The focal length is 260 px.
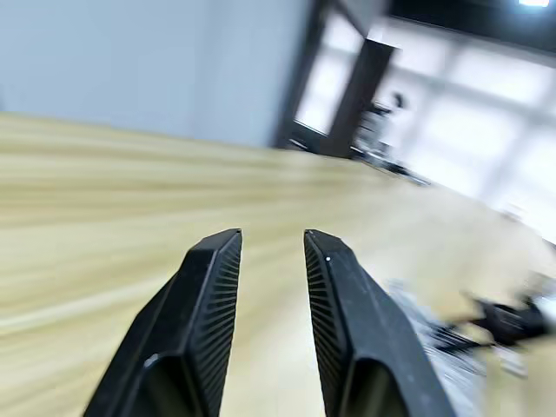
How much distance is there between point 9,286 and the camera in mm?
248

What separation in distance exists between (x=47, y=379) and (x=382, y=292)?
0.27 m

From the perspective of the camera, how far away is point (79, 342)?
0.23 meters

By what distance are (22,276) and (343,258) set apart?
339 mm

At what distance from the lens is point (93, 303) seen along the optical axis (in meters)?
0.27

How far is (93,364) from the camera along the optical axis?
0.22 m

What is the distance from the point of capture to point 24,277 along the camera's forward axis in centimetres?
26.1

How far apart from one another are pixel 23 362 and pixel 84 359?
0.04 meters

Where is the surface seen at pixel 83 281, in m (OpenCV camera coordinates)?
(-0.213, 0.062, 0.284)

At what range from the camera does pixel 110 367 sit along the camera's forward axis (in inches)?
1.95

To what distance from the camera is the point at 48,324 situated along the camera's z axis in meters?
0.23

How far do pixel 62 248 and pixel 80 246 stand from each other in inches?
0.69

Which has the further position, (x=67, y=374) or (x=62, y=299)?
(x=62, y=299)

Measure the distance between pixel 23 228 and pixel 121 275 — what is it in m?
0.13

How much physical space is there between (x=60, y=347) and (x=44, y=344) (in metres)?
0.01

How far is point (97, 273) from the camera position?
298 millimetres

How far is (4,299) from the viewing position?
237 millimetres

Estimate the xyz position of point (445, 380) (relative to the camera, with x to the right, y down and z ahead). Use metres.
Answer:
(0.215, 0.207, 0.345)

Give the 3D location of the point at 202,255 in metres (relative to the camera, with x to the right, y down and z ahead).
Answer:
(-0.021, 0.009, 0.070)

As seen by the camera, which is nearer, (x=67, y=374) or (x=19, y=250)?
(x=67, y=374)
